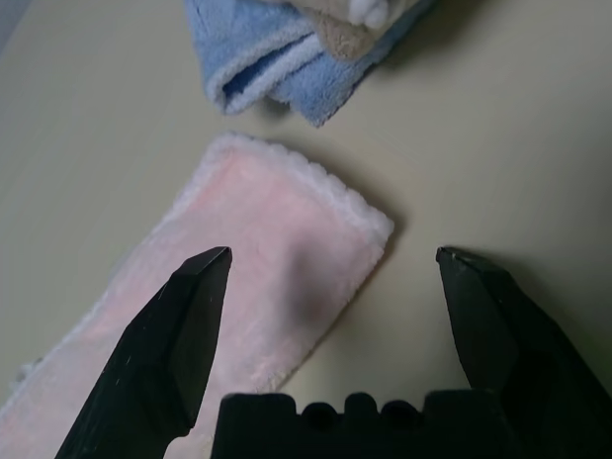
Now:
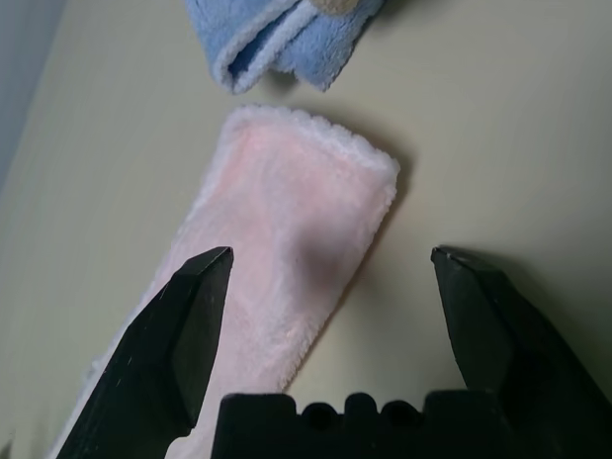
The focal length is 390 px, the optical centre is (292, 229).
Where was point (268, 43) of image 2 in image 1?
[268, 70]
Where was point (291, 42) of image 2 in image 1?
[292, 74]
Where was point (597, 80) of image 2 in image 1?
[584, 179]
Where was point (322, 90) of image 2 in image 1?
[316, 126]
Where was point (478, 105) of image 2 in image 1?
[469, 176]
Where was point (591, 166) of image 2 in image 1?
[570, 261]
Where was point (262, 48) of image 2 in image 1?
[261, 75]
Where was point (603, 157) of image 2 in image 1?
[582, 255]
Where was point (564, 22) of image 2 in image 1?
[559, 115]
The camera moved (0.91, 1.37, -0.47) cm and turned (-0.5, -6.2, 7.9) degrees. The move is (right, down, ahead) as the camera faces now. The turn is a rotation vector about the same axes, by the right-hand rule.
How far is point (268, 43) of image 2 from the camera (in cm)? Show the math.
In image 1: (268, 70)
Lens distortion: small
Corrected for the turn = (268, 70) rotated by (0.5, 6.2, -7.9) degrees = (288, 69)
Parallax in y = 69 - 43 = 26 px
Pixels from centre = 69 - 229 = -160 px
Depth = (focal length * move down - pixels from centre * move ahead) / parallax = (390 * 1.37 - (-160) * (-0.47)) / 26 = (534.3 - 75.2) / 26 = 459.1 / 26 = 17.7 cm
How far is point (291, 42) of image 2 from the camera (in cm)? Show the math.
In image 1: (292, 74)
Lens distortion: small
Corrected for the turn = (292, 74) rotated by (0.5, 6.2, -7.9) degrees = (313, 68)
Parallax in y = 68 - 42 = 26 px
Pixels from centre = 68 - 229 = -161 px
Depth = (focal length * move down - pixels from centre * move ahead) / parallax = (390 * 1.37 - (-161) * (-0.47)) / 26 = (534.3 - 75.67) / 26 = 458.63 / 26 = 17.6 cm
